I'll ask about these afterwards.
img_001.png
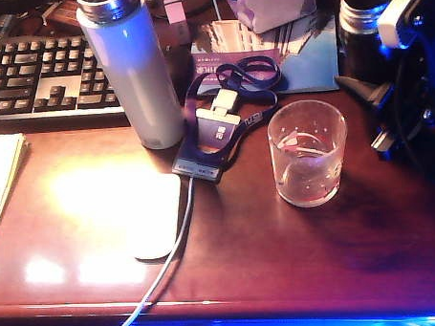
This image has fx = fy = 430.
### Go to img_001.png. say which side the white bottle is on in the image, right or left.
left

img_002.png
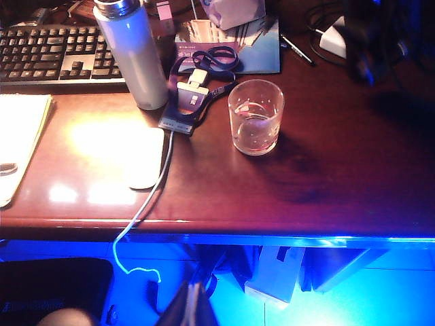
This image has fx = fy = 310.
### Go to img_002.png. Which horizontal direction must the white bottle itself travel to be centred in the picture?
right

